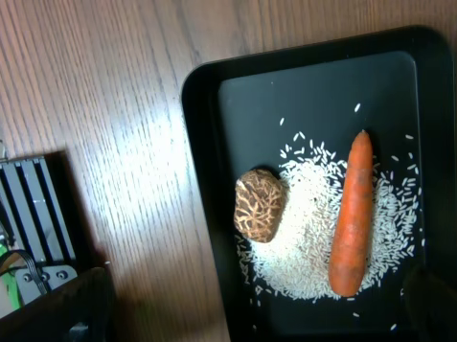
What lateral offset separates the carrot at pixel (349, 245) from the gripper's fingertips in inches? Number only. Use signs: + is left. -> -2.9
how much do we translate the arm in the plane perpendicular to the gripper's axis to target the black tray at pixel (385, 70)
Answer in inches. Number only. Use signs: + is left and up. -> -3.8, 1.5
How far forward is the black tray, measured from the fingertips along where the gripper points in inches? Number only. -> 7.0
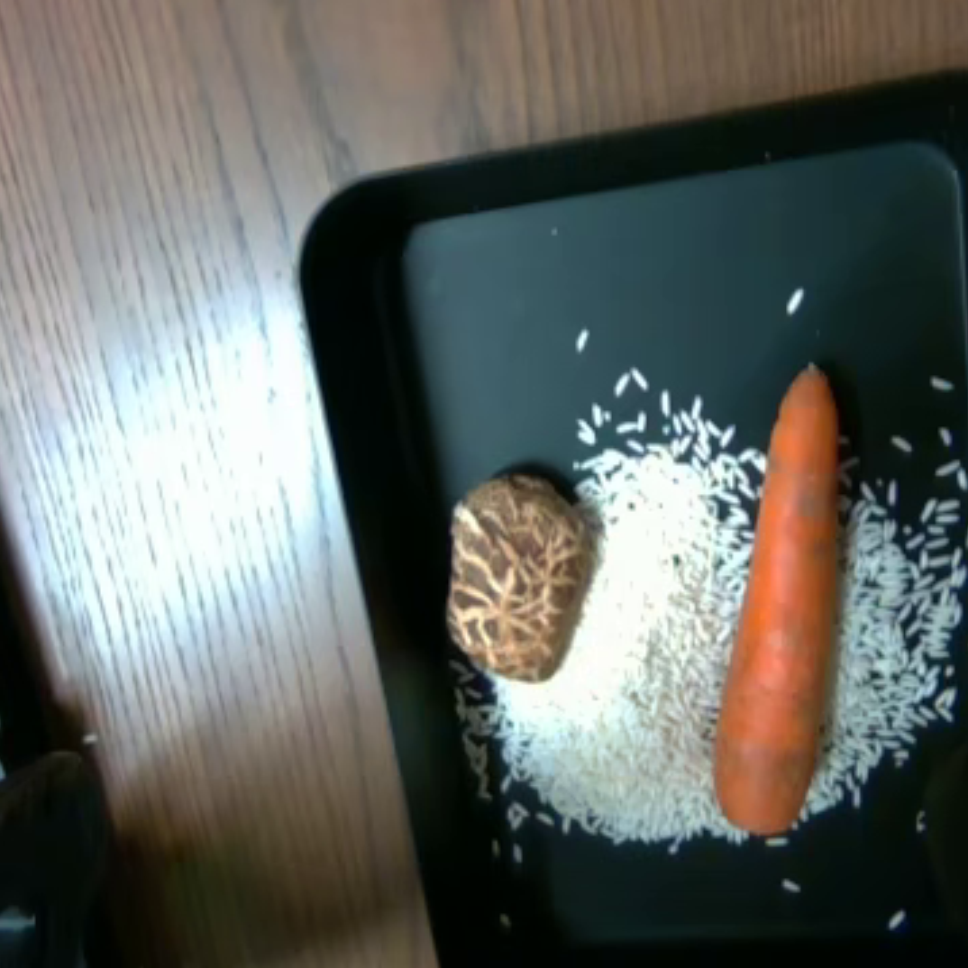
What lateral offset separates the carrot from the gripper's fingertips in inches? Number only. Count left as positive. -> -3.0
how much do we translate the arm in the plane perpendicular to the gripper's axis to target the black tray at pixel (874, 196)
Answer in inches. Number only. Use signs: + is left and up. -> -3.8, 1.5
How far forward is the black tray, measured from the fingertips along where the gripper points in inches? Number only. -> 7.0
